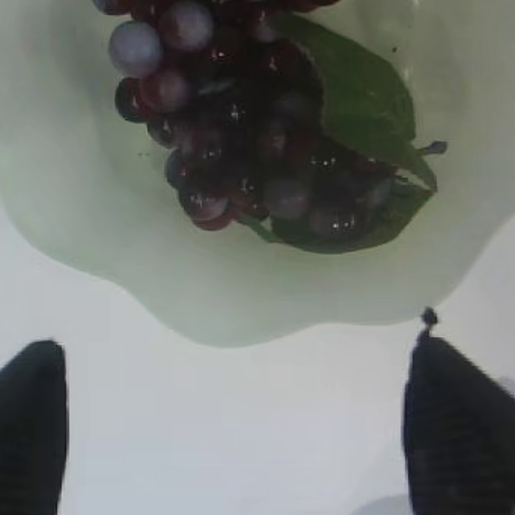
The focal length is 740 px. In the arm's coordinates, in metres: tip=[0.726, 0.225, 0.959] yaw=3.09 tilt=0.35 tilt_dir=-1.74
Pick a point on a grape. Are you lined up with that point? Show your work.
Grape: pixel (237, 57)
Where the gripper would land: (212, 272)
Offset right in the image ≈ 0.008 m
Offset up in the image ≈ 0.077 m
Image right, in the arm's axes = (cos(yaw), sin(yaw)) = (cos(3.09), sin(3.09)) = (-0.999, 0.052)
Image up, in the arm's axes = (-sin(yaw), cos(yaw)) = (-0.052, -0.999)
Move = offset right * image right + offset up * image up = 0.008 * (-0.999, 0.052) + 0.077 * (-0.052, -0.999) = (-0.012, -0.077) m
New position = tip + move = (0.726, 0.225) + (-0.012, -0.077) = (0.714, 0.148) m
Length of the move = sqrt((-0.012)^2 + (-0.077)^2) = 0.078 m
Lined up (within 0.02 m)? 0.078 >= 0.02, so no
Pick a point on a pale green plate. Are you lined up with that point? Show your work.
Pale green plate: pixel (493, 41)
Where the gripper would land: (212, 272)
Offset right in the image ≈ 0.109 m
Offset up in the image ≈ 0.089 m
Image right, in the arm's axes = (cos(yaw), sin(yaw)) = (cos(3.09), sin(3.09)) = (-0.999, 0.052)
Image up, in the arm's axes = (-sin(yaw), cos(yaw)) = (-0.052, -0.999)
Move = offset right * image right + offset up * image up = 0.109 * (-0.999, 0.052) + 0.089 * (-0.052, -0.999) = (-0.114, -0.083) m
New position = tip + move = (0.726, 0.225) + (-0.114, -0.083) = (0.612, 0.142) m
Length of the move = sqrt((-0.114)^2 + (-0.083)^2) = 0.141 m
Lined up (within 0.02 m)? 0.141 >= 0.02, so no
